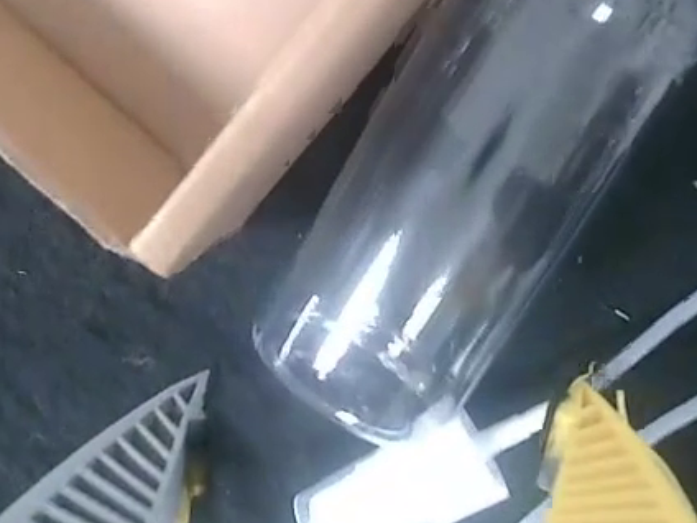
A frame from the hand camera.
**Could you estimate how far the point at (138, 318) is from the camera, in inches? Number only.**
7

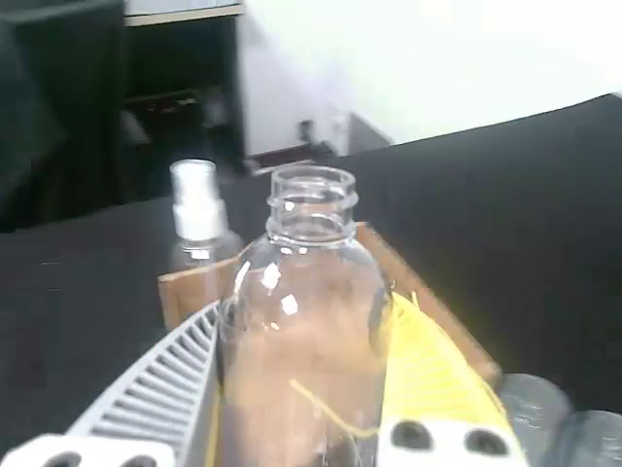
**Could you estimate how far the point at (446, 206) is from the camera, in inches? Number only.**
18

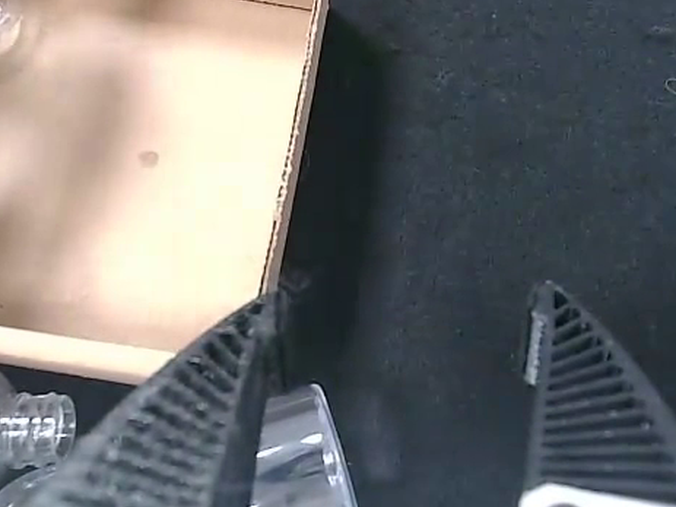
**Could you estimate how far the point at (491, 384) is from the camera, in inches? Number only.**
8

